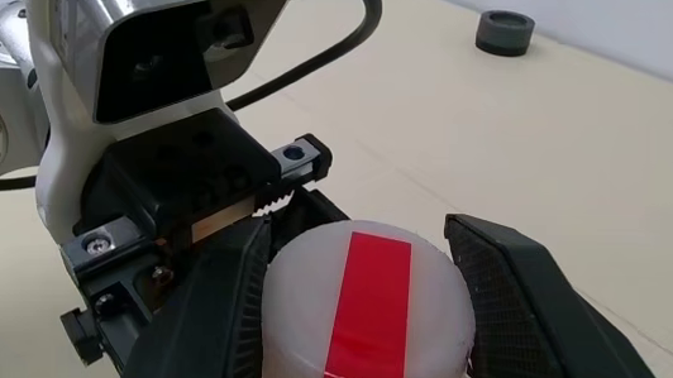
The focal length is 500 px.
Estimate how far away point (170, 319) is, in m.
0.067
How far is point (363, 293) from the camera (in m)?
0.083
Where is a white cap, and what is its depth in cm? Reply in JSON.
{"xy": [366, 304], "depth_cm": 8.1}
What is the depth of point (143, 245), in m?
0.125
